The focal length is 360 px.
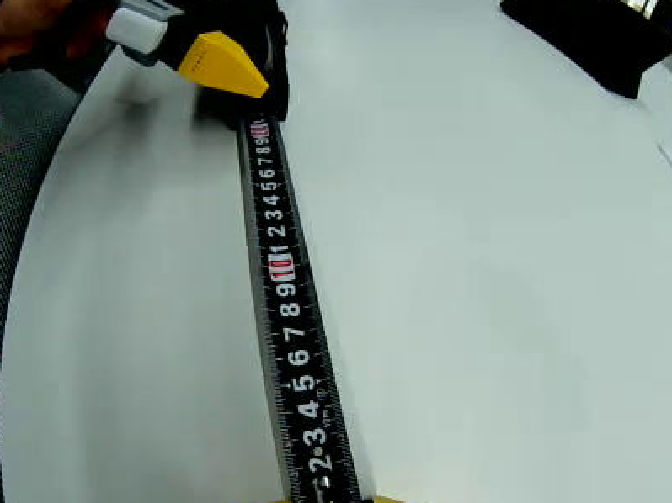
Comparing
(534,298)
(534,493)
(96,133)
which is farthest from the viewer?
(96,133)

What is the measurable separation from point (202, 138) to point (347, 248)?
130 millimetres

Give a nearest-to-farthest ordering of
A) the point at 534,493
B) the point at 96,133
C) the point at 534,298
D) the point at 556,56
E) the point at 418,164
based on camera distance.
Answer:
the point at 534,493 → the point at 534,298 → the point at 418,164 → the point at 96,133 → the point at 556,56

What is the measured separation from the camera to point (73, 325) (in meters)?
0.151

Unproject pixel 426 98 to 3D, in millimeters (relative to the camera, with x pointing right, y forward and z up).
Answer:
(64, 237, 114)

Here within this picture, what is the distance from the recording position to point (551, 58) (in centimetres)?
31.0

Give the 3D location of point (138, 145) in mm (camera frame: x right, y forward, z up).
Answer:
(-140, 224, 84)

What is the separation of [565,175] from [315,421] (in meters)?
0.213

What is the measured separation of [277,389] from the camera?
0.372 ft

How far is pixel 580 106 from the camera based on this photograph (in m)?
0.252

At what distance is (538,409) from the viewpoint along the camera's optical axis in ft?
0.410

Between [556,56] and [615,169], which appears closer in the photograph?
[615,169]

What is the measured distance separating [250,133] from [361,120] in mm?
71

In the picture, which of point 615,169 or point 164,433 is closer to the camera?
point 164,433

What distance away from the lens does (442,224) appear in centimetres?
17.6

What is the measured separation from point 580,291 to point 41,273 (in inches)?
12.38

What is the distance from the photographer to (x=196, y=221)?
181 mm

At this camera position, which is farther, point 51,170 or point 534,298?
point 51,170

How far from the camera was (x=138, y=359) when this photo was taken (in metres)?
0.141

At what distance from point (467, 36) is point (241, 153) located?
0.288 meters

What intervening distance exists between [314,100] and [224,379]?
0.631ft

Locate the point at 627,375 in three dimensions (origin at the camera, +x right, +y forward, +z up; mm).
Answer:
(148, 127, -53)

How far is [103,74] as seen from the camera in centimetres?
32.1
